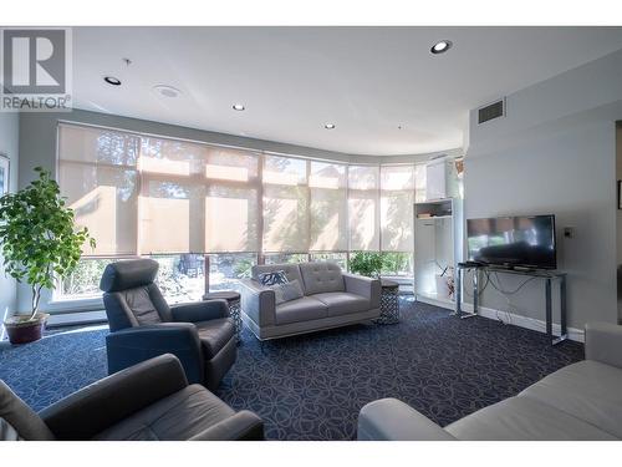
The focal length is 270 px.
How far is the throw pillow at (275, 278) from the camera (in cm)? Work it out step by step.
Opposite edges: (259, 280), (286, 276)
True size ≈ 36.6 cm
Size in the image = √((286 - 259)² + (280 - 276)²) = 27 px
Distance from the camera = focal length · true size / size in the image = 270 · 36.6 / 27 = 366.0 cm
